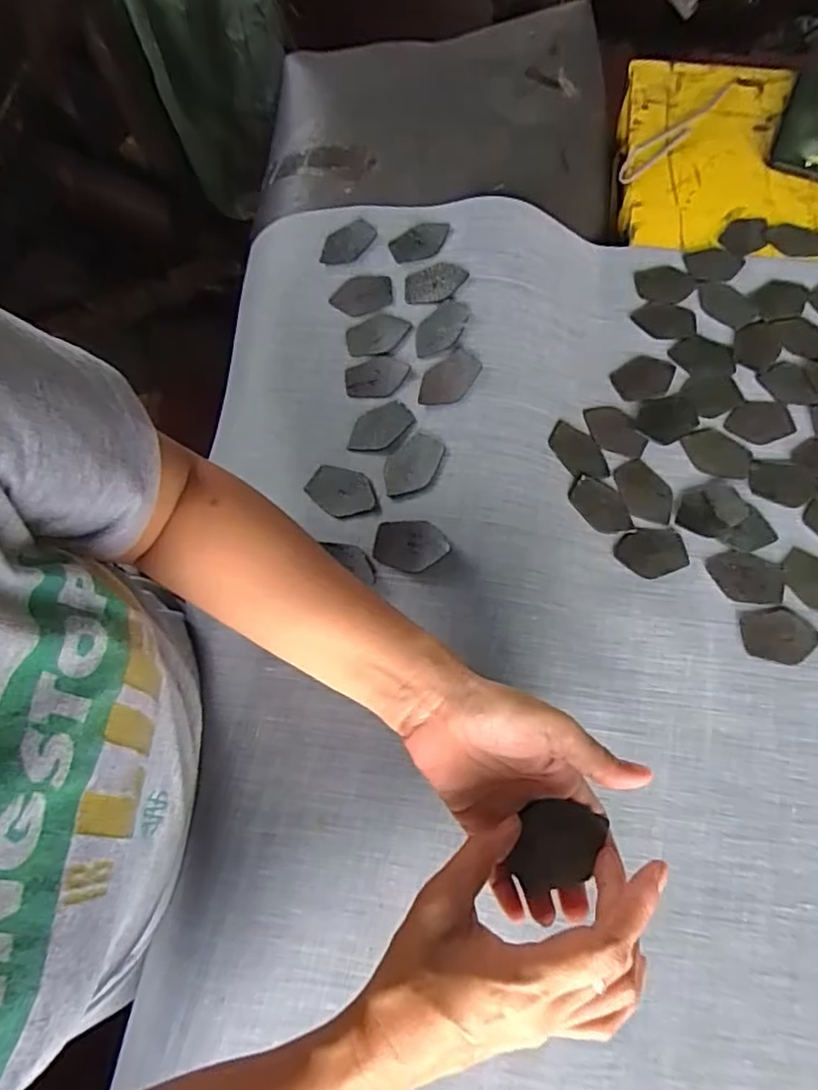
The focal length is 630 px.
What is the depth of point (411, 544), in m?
0.43
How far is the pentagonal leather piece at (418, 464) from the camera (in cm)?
46.3
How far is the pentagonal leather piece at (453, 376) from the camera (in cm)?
48.6
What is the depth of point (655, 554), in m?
0.46
